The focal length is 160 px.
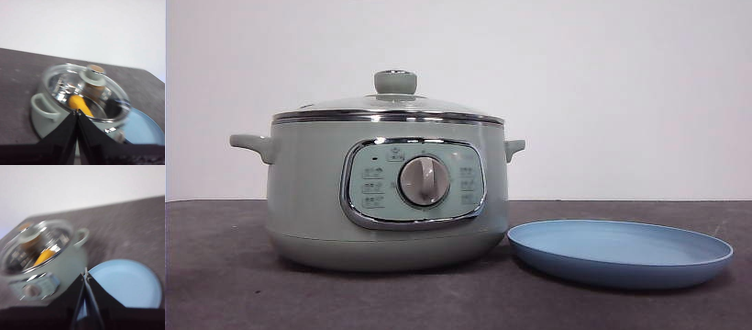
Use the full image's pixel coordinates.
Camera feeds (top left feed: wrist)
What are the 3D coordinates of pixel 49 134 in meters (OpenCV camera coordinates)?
(-0.019, 0.030, 0.088)

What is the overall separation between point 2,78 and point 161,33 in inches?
40.42

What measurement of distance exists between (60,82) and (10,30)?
0.439 m

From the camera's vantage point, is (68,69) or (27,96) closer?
(68,69)

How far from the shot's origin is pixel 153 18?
3.225 feet

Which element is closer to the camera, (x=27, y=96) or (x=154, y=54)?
(x=27, y=96)

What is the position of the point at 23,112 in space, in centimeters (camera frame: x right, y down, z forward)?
(-16.7, 8.5, 44.1)

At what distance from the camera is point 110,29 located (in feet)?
3.005

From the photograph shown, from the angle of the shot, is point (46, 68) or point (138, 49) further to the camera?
point (138, 49)

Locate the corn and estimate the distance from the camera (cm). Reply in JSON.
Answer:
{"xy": [80, 104], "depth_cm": 42.2}

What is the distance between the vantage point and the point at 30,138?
1.238ft

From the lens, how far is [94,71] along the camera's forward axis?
369mm

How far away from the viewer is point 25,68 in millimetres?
644

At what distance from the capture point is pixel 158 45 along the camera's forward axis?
3.739 ft

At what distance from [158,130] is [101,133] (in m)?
0.557

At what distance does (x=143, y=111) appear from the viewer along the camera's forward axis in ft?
2.198

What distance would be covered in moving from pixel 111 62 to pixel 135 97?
0.378 metres

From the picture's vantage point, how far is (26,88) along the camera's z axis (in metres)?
0.535
